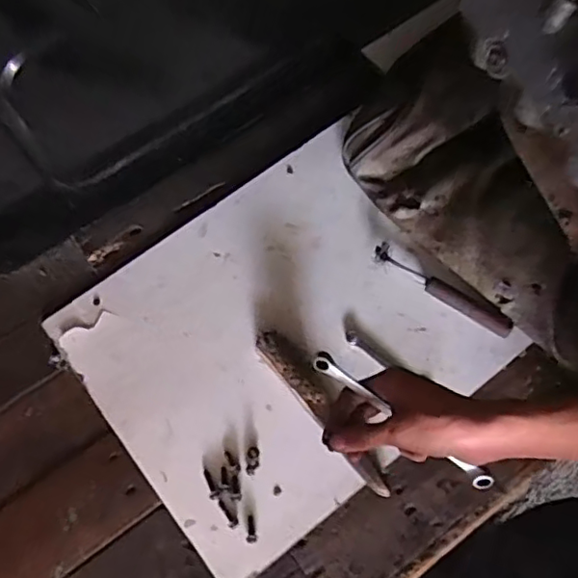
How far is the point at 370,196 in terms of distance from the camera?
0.72 metres

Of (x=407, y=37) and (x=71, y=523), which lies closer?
(x=71, y=523)

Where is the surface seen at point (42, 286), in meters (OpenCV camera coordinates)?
(-0.284, -0.002, 0.709)

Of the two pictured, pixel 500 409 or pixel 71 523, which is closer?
pixel 500 409

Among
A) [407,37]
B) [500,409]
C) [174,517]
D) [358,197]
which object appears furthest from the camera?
[407,37]

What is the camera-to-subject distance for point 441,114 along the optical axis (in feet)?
2.31

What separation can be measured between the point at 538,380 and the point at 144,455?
0.43 metres

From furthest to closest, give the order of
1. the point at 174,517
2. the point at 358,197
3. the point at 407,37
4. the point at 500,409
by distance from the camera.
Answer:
1. the point at 407,37
2. the point at 358,197
3. the point at 174,517
4. the point at 500,409

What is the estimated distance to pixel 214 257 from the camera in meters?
0.71

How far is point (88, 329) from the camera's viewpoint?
684 mm

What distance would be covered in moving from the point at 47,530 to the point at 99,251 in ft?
1.02

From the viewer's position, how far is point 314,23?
81.5 centimetres

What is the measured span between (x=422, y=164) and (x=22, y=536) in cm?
59.6

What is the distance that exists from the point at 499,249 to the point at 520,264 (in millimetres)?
28

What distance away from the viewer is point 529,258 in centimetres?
64.6

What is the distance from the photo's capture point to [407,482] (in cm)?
61.5

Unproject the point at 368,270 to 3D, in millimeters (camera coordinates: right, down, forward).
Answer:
(93, -21, 700)

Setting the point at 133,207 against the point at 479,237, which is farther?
the point at 133,207

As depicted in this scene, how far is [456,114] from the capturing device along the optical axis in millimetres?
704

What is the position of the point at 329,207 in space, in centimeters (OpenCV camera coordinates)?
(5.0, -9.7, 73.3)

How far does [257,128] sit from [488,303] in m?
0.35

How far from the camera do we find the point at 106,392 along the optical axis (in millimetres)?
657

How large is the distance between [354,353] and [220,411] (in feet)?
0.52
